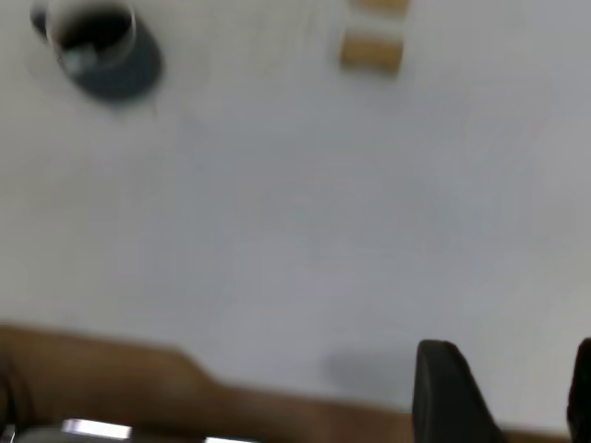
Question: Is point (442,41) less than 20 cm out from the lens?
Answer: no

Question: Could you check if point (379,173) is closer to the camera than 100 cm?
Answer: yes

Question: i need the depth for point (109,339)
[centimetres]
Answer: 52.5 cm

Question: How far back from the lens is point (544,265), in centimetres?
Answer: 54.4 cm

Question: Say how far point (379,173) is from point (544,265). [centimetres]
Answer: 18.0 cm

